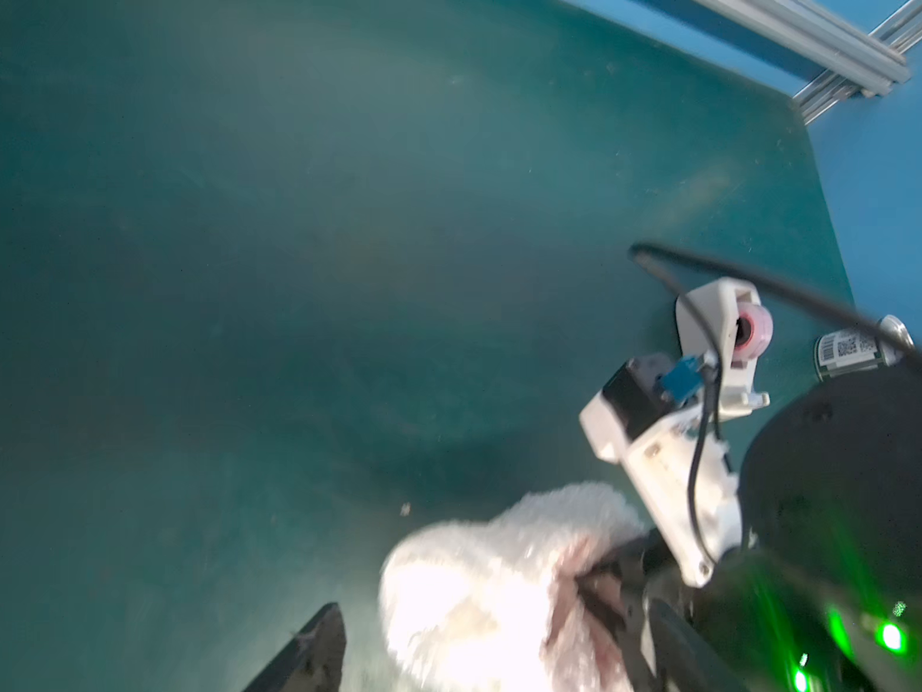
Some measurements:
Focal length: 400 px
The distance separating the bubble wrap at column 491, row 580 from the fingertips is 10cm.
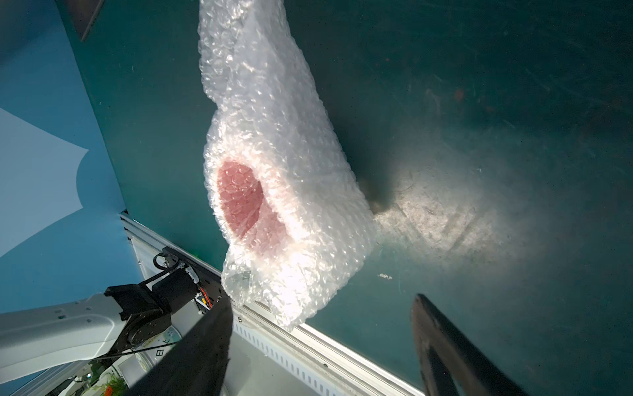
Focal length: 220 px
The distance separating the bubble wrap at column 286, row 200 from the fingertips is 6cm.
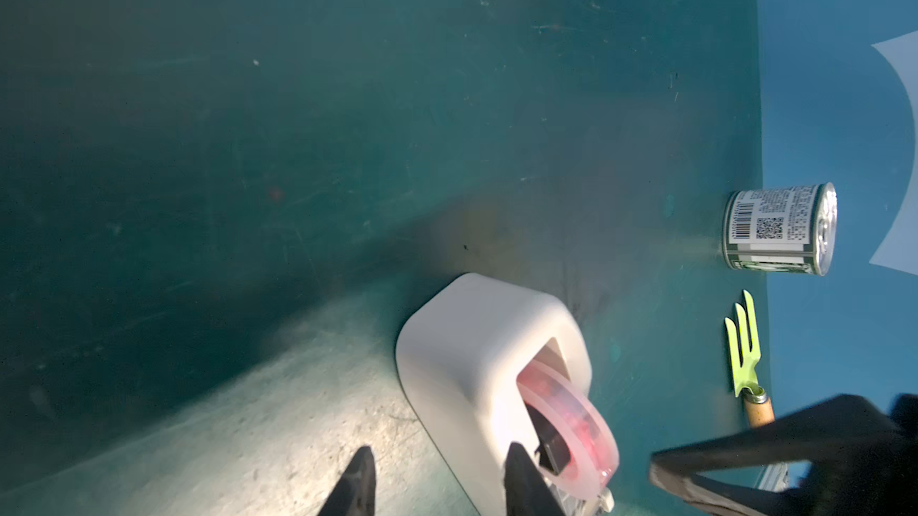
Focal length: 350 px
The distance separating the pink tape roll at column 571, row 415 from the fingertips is 4cm.
